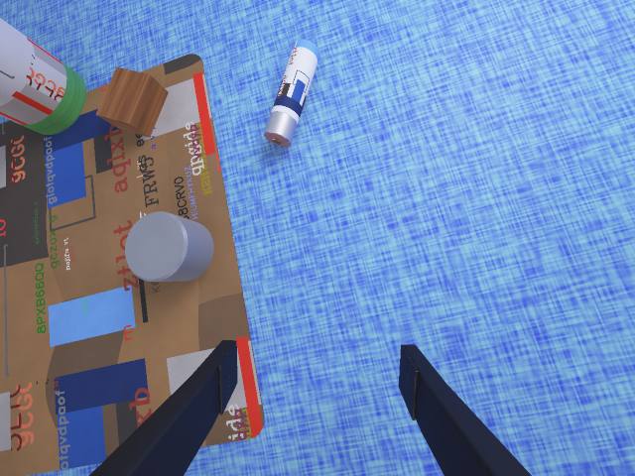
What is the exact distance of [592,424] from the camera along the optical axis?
0.442ft

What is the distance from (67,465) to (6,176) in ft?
0.73

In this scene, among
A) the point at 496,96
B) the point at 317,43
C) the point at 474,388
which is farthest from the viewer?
the point at 317,43

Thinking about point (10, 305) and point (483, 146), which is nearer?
point (483, 146)

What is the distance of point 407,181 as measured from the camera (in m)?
0.17

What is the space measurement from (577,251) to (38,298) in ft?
1.15

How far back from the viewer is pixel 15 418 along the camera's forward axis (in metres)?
0.19

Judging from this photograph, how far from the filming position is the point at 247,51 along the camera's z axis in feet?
0.66

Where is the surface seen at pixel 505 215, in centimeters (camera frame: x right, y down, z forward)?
(10.7, -1.3, 15.5)

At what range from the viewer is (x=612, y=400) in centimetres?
13.5

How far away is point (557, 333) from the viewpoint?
143mm

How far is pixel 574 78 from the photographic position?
16.0 centimetres

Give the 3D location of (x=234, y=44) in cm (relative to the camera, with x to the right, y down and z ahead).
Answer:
(-6.2, -14.5, 20.4)

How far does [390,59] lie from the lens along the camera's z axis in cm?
18.1

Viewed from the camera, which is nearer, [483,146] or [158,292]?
[483,146]

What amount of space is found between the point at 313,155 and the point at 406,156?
5.9 cm

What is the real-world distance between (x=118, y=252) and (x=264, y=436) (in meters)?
0.16
